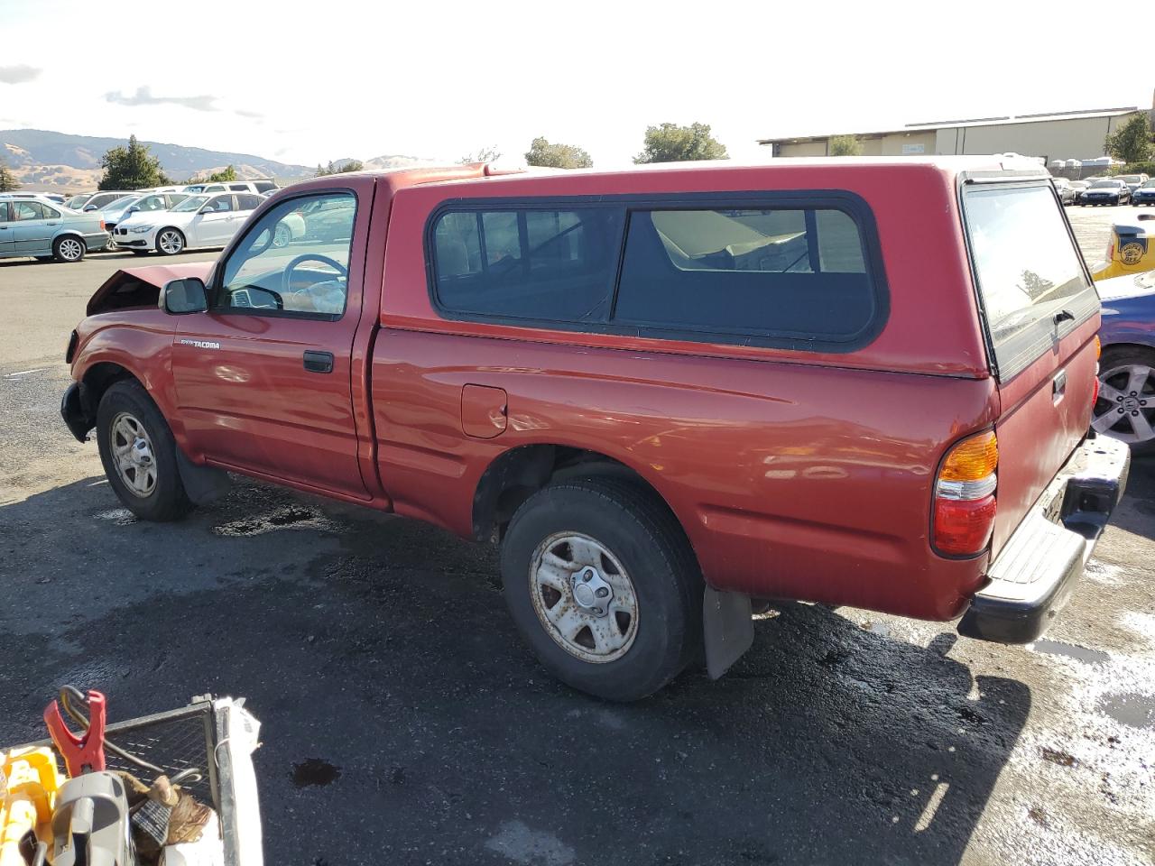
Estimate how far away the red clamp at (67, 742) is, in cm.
199.9
